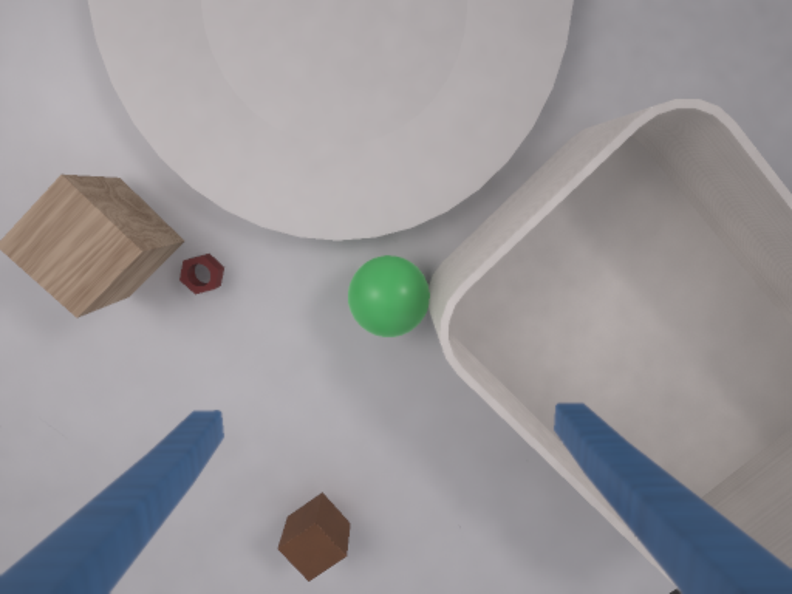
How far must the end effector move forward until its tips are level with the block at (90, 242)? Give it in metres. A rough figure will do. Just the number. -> 0.09
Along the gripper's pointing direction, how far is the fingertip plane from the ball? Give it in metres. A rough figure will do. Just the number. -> 0.10
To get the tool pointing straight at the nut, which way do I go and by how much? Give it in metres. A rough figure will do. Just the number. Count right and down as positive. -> [-0.11, -0.02]
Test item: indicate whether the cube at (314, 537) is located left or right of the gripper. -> left
